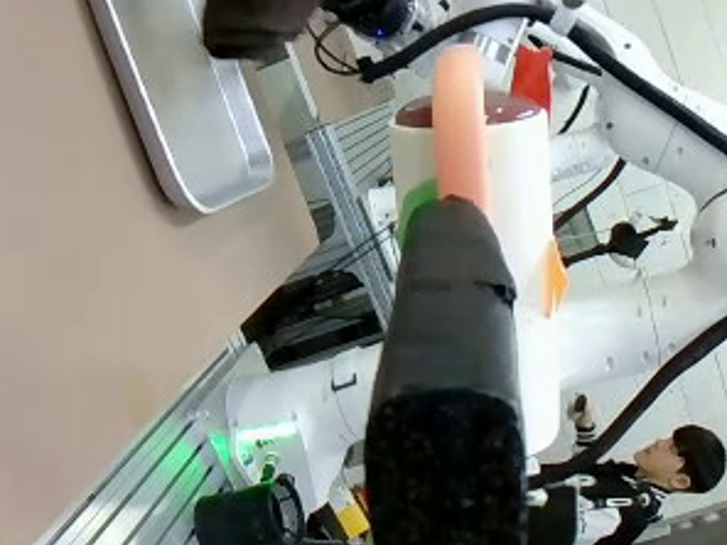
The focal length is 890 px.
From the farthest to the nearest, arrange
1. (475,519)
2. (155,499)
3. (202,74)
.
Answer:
(202,74) → (155,499) → (475,519)

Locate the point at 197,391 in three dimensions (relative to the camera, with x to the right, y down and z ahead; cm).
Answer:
(-20.1, 14.4, 106.1)

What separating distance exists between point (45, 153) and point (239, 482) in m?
0.537

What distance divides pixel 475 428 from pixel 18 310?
52.9 cm

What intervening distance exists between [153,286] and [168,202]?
108mm

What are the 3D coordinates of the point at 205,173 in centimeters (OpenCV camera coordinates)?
(-16.7, -10.4, 92.6)

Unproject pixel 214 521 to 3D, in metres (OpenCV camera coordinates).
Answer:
(-0.165, 0.275, 0.953)

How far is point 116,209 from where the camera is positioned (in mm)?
728

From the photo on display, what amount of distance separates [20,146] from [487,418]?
1.967 ft

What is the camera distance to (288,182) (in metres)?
1.194

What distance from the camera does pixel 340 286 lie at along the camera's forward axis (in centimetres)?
251.5

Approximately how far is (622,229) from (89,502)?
6.785 feet

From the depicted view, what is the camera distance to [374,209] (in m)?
2.293

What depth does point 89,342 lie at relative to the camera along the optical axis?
631 millimetres

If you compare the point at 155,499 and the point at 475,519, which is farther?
the point at 155,499

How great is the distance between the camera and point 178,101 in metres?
0.914

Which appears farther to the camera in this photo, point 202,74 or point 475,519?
point 202,74

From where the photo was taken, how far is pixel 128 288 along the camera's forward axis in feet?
2.332

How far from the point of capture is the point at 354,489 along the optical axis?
1210 mm

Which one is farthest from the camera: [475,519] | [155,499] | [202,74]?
[202,74]

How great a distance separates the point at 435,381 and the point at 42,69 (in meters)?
0.665

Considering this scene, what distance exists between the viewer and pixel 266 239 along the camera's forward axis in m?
1.044
